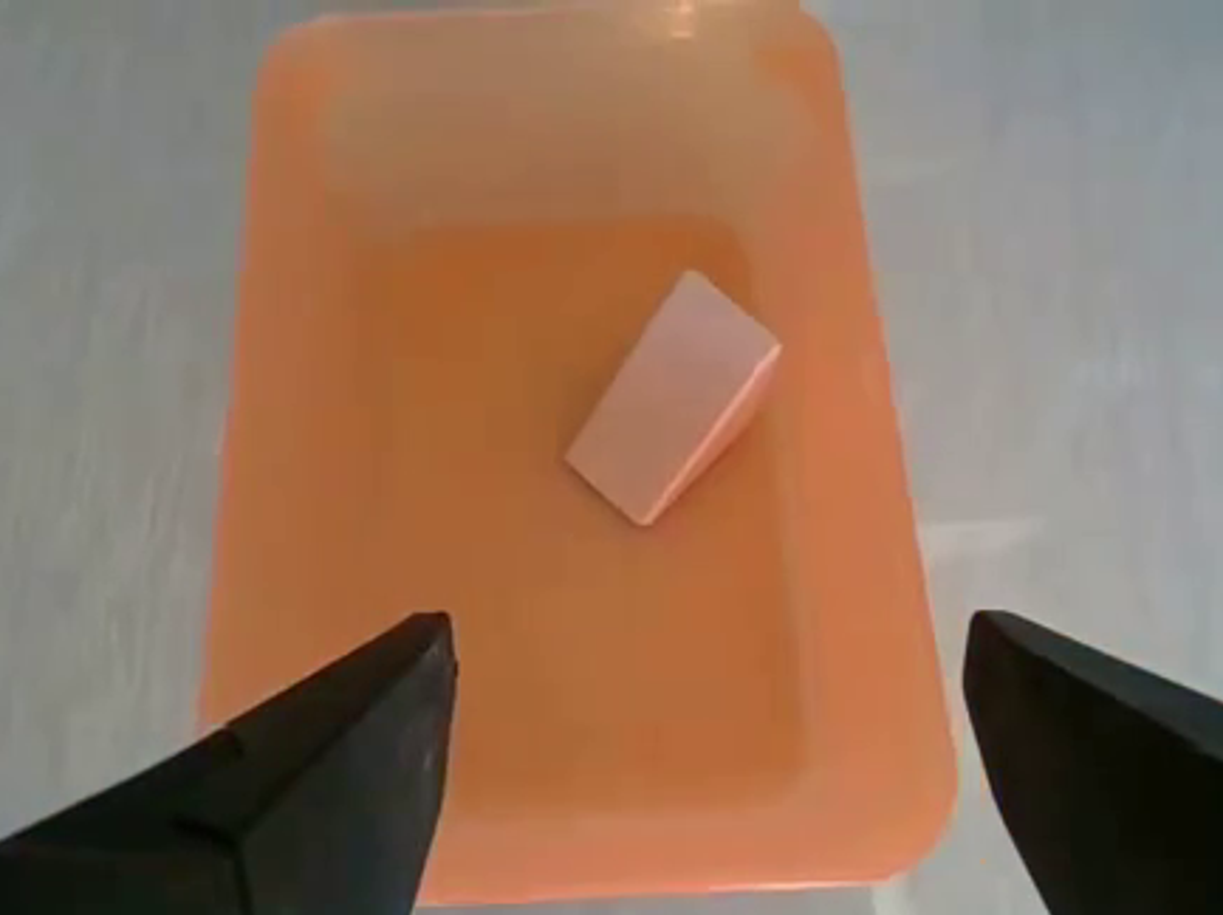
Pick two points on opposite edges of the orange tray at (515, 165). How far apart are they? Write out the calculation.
Actual span ≈ 12.5 cm
Edges: (224, 469), (895, 437)
Apparent span = √((895 − 224)² + (469 − 437)²) = 672 px
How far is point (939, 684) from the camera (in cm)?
15.8
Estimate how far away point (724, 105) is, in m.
0.226
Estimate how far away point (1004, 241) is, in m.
0.264
